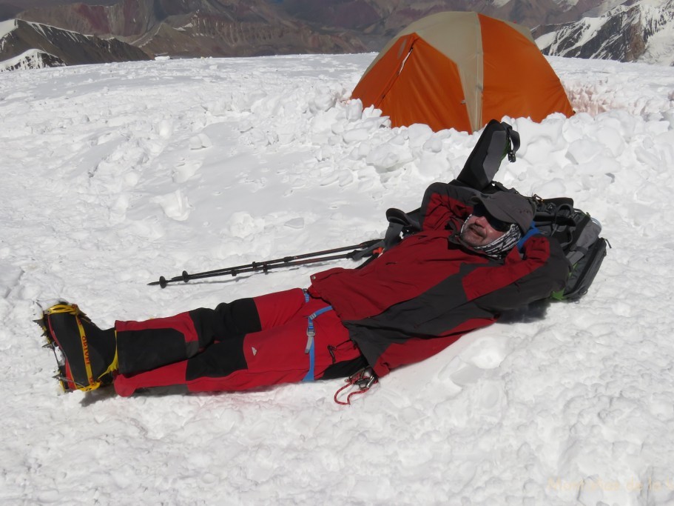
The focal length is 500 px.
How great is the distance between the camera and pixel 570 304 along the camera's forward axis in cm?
317

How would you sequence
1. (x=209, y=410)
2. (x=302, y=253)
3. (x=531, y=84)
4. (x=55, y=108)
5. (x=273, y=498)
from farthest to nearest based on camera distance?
(x=55, y=108)
(x=531, y=84)
(x=302, y=253)
(x=209, y=410)
(x=273, y=498)

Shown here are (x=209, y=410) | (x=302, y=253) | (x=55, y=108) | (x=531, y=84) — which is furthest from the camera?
(x=55, y=108)

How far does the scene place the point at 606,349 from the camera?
8.97 feet

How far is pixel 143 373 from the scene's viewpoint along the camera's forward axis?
2717 mm

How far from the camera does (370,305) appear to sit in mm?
2926

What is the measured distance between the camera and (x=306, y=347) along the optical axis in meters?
2.78

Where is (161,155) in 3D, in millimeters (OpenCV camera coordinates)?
(-2367, -1318, 6673)

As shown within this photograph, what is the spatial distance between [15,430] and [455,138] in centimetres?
470

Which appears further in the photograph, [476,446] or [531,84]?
[531,84]

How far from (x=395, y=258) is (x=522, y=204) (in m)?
0.83

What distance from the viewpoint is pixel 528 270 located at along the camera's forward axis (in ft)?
8.91

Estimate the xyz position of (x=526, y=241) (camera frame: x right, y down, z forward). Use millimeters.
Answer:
(1122, -70, 2954)

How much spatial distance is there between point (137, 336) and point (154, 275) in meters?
1.61

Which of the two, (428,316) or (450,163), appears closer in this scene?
(428,316)

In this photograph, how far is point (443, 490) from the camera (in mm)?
2183

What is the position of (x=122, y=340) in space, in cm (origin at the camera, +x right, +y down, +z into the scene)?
(-116, 47, 267)

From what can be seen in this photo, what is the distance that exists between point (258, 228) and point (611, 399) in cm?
334

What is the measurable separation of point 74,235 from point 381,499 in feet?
13.0

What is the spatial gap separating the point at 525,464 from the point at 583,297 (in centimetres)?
147

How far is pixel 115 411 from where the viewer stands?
2.68 metres

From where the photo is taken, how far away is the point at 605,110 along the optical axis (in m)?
7.70

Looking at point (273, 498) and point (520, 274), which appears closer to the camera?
point (273, 498)
